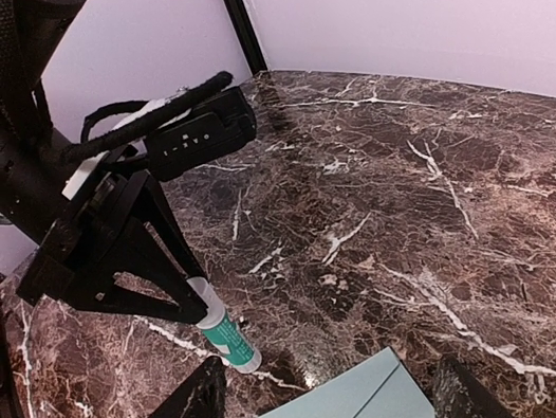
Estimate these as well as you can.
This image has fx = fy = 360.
As viewed from the wrist camera, by how much is the flat-lying teal envelope above or below the gripper's line in cm? Just the number. Count down as positive.
12.9

Please report the left/right offset of the white-capped teal tube from the gripper. I need it in cm. Just the number. Use signs: + is left.
7.0

If we only count the gripper's forward direction, how far is the white-capped teal tube from the fingertips in cm? Just the number.
9.5

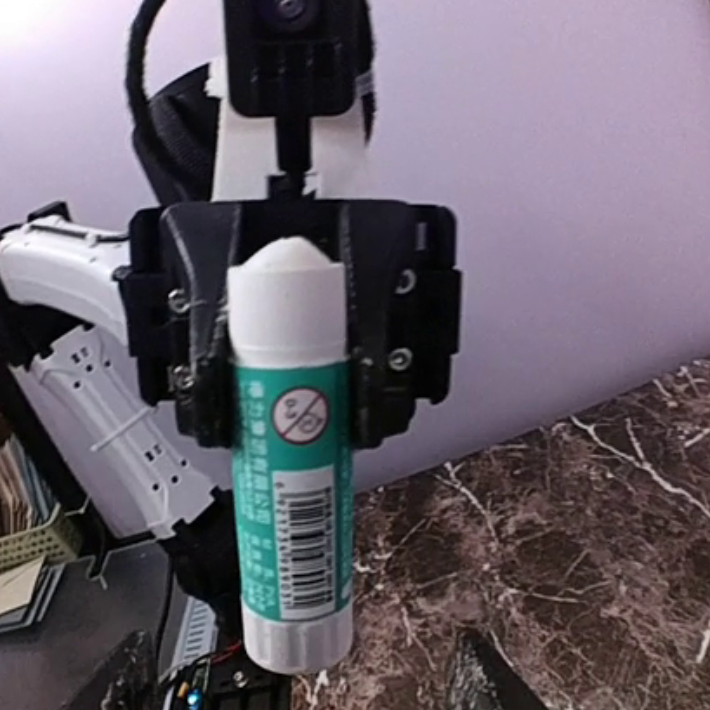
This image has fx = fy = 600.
As viewed from the wrist camera, by how much is the small white round-ended cylinder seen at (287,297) above or below the gripper's line in cm? Just the number. Count down as positive.
-5.5

If we only count the gripper's forward direction, how far is the small white round-ended cylinder from the fingertips in cm? Just the number.
2.7

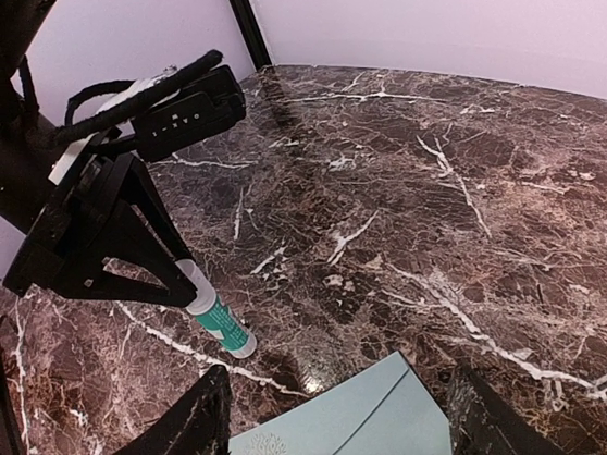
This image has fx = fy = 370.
As viewed from the wrist camera, by how much is the flat-lying teal envelope above or below the gripper's line in cm? Just the number. Count down as positive.
12.2

If we only count the gripper's forward direction, how far is the flat-lying teal envelope from the fingertips in cm? Just the number.
6.4

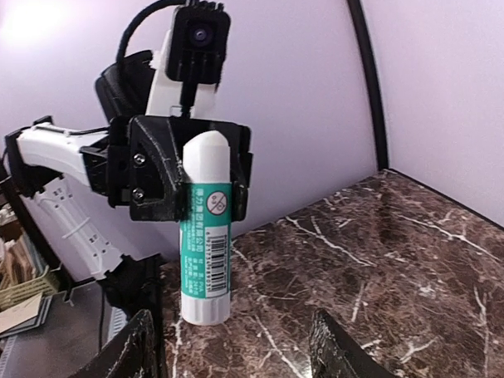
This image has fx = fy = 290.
As viewed from the wrist camera, by how much is the white cylinder above or below the gripper's line in cm? Just the number. Count down as positive.
-1.9

If we only count the gripper's forward direction, how far is the white cylinder from the fingertips in cm? Just the number.
3.4

